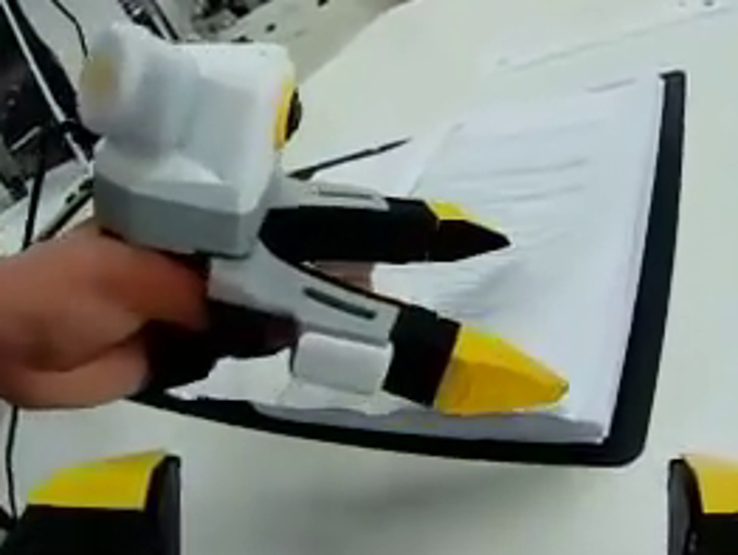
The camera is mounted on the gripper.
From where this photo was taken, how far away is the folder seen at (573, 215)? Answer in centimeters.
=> 31.9
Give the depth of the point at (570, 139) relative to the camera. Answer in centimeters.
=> 38.5
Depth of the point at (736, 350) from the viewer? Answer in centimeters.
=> 20.8
